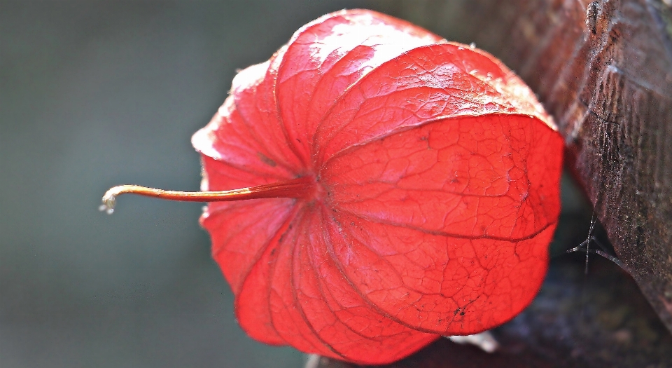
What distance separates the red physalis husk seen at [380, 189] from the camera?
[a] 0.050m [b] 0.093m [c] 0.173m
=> b
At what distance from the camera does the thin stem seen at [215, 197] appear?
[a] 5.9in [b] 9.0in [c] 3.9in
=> c
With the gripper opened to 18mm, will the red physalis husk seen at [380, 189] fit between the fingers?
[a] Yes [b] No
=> b
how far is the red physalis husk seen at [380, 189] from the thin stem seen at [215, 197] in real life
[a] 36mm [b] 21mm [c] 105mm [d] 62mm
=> b
